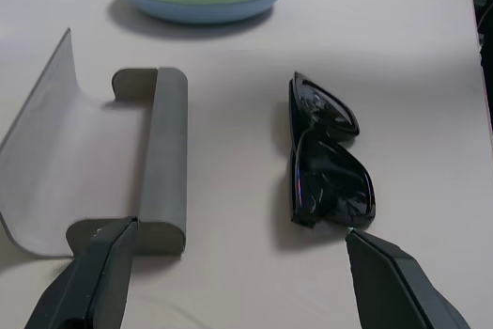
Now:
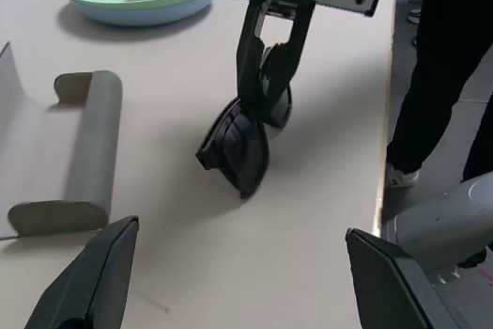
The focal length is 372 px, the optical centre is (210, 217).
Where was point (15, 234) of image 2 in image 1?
[70, 254]
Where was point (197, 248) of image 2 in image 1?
[291, 287]
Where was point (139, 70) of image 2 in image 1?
[202, 71]
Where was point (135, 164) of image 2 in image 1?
[207, 176]
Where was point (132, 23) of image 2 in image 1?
[192, 19]
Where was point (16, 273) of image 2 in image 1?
hidden
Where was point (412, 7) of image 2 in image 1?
hidden
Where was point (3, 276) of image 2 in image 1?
hidden
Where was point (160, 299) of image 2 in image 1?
out of view
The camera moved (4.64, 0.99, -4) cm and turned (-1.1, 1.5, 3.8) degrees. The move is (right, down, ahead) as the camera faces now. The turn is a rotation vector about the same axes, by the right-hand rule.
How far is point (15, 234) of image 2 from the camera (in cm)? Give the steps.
Match in image 1: (70, 254)
Lens distortion: small
With the camera's turn undone = (70, 254) rotated by (1.1, -1.5, -3.8) degrees = (62, 257)
Parallax in x = 62 - 15 = 47 px
Pixels from centre = 62 - 210 = -148 px
Depth = (focal length * move right - pixels from centre * move ahead) / parallax = (372 * 4.64 - (-148) * (-4)) / 47 = (1726.08 - 592) / 47 = 1134.08 / 47 = 24.1 cm
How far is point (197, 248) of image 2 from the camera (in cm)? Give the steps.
Match in image 1: (291, 287)
Lens distortion: small
With the camera's turn undone = (291, 287) rotated by (1.1, -1.5, -3.8) degrees = (285, 274)
Parallax in x = 285 - 197 = 88 px
Pixels from centre = 285 - 210 = 75 px
Depth = (focal length * move right - pixels from centre * move ahead) / parallax = (372 * 4.64 - 75 * (-4)) / 88 = (1726.08 - (-300)) / 88 = 2026.08 / 88 = 23.0 cm
